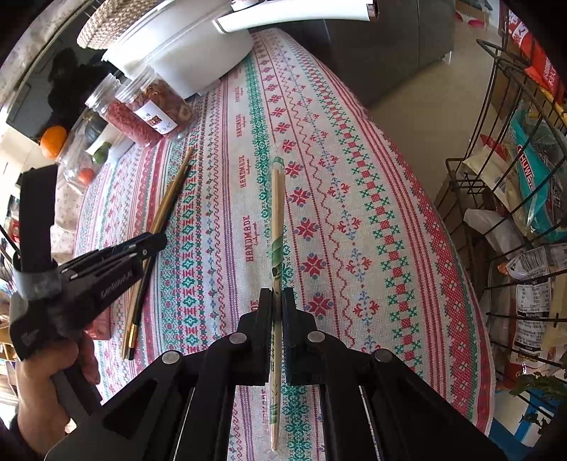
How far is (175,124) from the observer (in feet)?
0.779

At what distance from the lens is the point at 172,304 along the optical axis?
0.190 meters

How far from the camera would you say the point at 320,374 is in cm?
6.5

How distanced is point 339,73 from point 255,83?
0.234m

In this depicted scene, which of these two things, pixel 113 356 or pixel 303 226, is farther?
pixel 113 356

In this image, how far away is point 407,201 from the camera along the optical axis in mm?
135

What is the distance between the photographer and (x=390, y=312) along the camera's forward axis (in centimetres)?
12.0

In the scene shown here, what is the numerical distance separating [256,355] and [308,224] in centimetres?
11.1

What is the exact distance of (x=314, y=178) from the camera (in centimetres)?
17.2

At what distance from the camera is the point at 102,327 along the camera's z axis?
0.688 ft

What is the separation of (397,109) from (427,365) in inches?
25.34

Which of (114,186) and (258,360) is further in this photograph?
(114,186)

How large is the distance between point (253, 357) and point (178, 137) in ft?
0.987

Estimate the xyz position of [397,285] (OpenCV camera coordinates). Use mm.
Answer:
(78, 30, 123)

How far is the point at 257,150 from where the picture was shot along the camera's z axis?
8.07 inches

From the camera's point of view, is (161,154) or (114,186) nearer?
(161,154)

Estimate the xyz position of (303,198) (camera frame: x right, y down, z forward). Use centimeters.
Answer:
(2.1, -3.3, 17.1)

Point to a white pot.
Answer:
(184, 53)
